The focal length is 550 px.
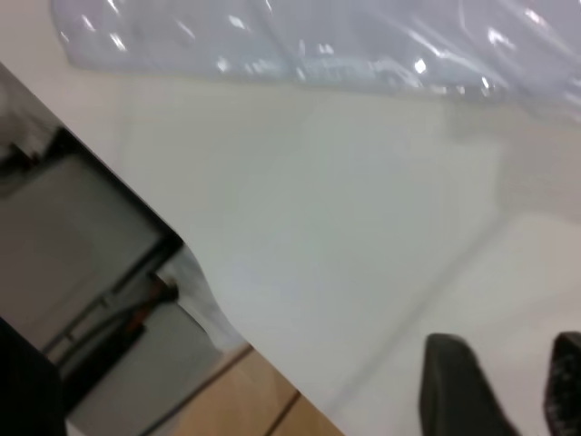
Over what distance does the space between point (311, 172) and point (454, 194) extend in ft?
0.178

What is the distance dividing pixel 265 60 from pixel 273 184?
0.053m

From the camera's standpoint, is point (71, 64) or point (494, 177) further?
point (71, 64)

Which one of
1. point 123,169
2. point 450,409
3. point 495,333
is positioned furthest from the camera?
point 123,169

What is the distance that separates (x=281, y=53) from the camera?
0.192 metres

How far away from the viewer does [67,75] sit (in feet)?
0.792

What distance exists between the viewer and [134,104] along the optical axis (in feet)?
0.770

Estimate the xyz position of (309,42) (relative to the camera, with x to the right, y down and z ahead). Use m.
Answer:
(0.008, -0.060, 0.185)

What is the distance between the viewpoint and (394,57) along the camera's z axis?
0.580 ft

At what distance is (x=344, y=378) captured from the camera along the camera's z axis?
0.921ft

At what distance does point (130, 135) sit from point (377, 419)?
187 mm

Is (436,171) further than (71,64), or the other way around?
(71,64)

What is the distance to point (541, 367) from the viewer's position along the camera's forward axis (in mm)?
225

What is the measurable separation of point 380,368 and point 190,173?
0.129 meters

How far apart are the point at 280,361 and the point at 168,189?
111 millimetres

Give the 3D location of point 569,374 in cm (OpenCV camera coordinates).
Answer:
(6.0, 3.2, 11.7)

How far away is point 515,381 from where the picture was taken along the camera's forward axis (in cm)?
23.5

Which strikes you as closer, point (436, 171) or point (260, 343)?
point (436, 171)

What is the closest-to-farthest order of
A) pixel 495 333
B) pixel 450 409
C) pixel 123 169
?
pixel 450 409
pixel 495 333
pixel 123 169

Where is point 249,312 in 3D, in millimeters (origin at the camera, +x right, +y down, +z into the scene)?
(-19, 46, 283)

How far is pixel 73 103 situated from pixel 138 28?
0.192 ft

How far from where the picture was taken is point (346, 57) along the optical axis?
18.3cm

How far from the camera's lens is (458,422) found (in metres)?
0.090
